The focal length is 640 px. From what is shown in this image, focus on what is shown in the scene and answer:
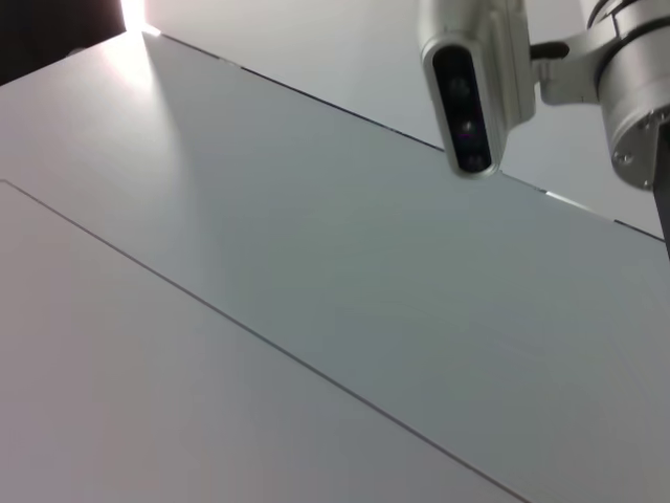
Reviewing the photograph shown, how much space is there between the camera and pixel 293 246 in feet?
2.33

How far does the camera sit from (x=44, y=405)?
1.800 feet

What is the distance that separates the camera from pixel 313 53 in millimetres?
921

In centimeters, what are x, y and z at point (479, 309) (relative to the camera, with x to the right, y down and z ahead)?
(15.5, 5.6, 65.4)

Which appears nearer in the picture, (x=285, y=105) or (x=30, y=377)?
(x=30, y=377)

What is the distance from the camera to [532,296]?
26.47 inches

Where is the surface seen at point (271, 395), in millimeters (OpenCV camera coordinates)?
(-50, 125, 565)

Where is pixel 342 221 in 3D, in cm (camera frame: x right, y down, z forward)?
(1.7, -3.9, 74.6)

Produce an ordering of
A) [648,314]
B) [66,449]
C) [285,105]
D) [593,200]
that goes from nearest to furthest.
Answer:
[66,449] < [648,314] < [593,200] < [285,105]

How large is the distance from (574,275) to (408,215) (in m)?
0.20

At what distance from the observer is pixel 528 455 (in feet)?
1.76

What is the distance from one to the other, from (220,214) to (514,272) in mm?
339

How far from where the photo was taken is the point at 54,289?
0.65 meters

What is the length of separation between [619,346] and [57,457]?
51.9 centimetres

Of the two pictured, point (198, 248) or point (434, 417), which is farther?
point (198, 248)

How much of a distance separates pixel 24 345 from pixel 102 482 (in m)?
0.17

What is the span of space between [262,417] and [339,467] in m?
0.08

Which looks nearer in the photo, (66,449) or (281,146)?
(66,449)

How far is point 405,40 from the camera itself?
83.3 centimetres

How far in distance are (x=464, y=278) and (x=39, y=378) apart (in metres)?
0.43

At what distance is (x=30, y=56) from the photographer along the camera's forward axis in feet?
5.75

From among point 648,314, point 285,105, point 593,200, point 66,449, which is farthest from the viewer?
point 285,105

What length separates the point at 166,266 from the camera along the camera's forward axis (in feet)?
2.22
